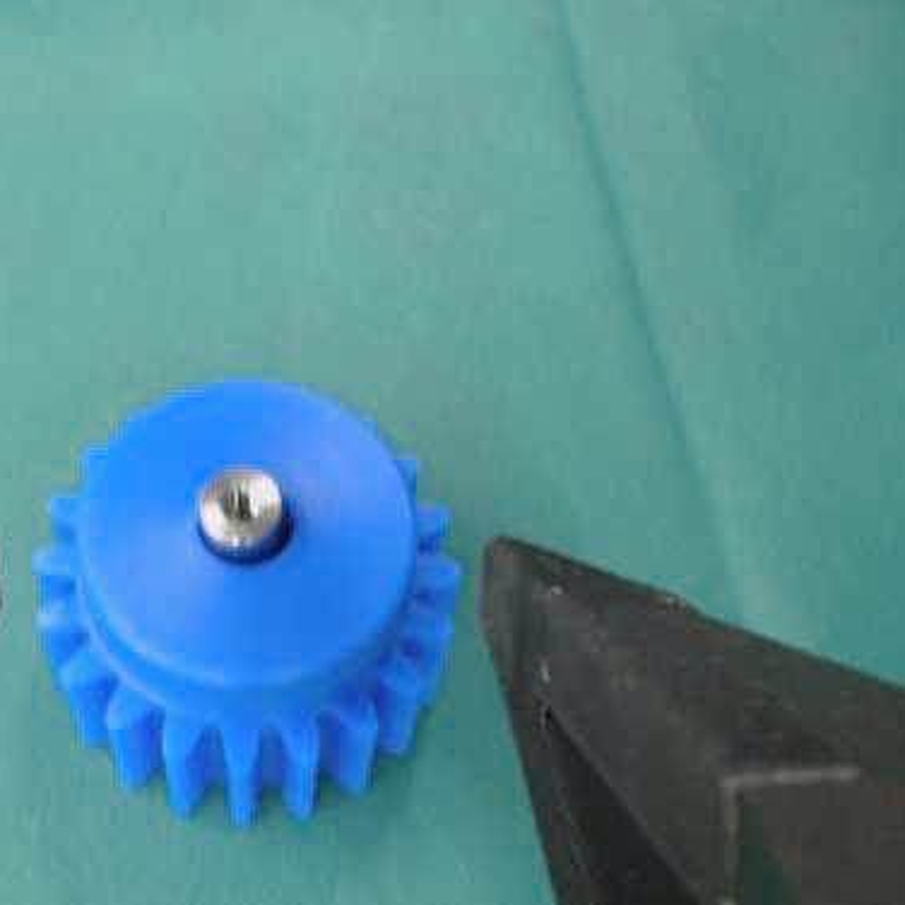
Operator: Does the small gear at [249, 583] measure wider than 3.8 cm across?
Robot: yes
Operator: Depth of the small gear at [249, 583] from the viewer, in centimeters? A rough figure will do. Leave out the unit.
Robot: 22
